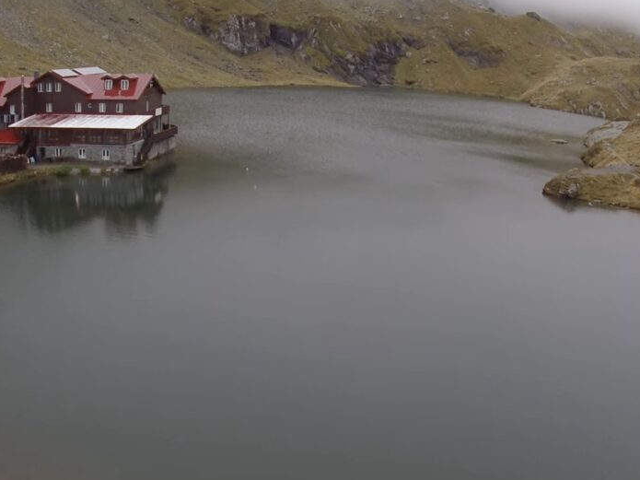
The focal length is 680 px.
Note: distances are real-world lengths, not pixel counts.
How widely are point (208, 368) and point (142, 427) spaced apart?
20.3ft

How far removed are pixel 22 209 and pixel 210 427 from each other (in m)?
41.6

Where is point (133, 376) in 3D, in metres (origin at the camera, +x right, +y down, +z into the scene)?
(-9.96, 7.30, 36.47)

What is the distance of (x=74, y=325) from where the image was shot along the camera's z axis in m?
42.0

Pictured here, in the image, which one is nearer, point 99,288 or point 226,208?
point 99,288

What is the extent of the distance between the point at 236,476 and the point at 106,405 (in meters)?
8.47

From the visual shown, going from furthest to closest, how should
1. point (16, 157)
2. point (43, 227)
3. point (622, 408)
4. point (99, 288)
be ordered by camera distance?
point (16, 157) → point (43, 227) → point (99, 288) → point (622, 408)

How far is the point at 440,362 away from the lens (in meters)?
39.8

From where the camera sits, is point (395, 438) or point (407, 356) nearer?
point (395, 438)

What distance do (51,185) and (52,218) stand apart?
39.7ft

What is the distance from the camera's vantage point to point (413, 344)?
137 ft

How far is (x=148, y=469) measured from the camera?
2919 centimetres

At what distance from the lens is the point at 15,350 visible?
3858cm

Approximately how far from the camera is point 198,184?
3025 inches

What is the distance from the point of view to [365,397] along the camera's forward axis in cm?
3554

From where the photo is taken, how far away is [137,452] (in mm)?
30160

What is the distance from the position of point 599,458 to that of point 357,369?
13006 millimetres

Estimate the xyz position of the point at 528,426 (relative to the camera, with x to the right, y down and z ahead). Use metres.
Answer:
(10.41, 9.31, 34.06)

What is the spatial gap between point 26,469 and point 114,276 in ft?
72.9

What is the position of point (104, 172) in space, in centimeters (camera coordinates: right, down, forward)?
(-2487, -776, 7860)

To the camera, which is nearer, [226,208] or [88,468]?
[88,468]

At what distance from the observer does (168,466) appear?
96.7 ft

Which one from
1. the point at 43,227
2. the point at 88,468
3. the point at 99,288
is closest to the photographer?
the point at 88,468
